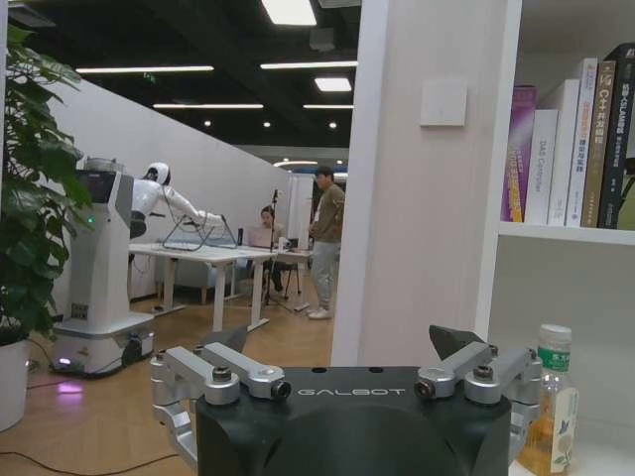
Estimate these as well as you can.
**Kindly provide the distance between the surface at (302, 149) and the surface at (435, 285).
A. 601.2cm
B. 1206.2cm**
A.

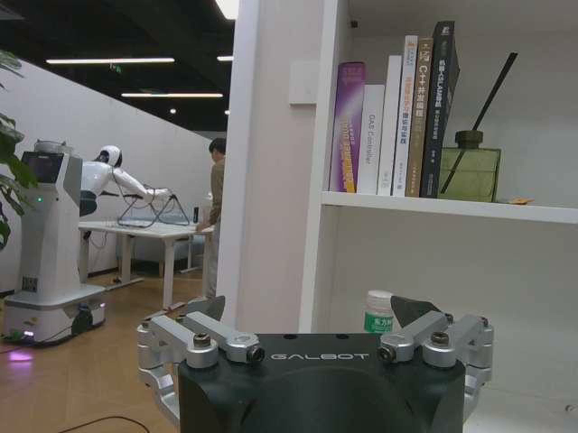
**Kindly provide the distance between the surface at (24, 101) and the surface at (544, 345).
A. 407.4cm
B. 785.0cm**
A.

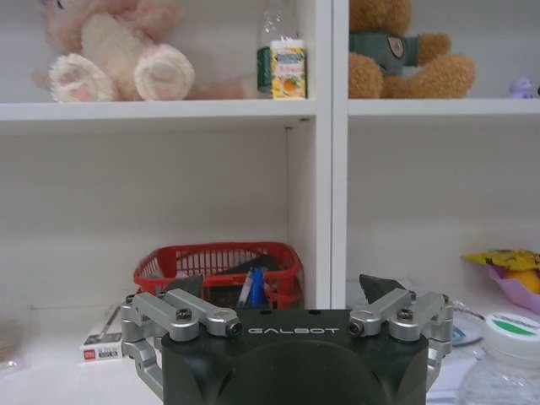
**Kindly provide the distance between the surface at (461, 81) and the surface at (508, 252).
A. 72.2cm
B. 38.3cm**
B.

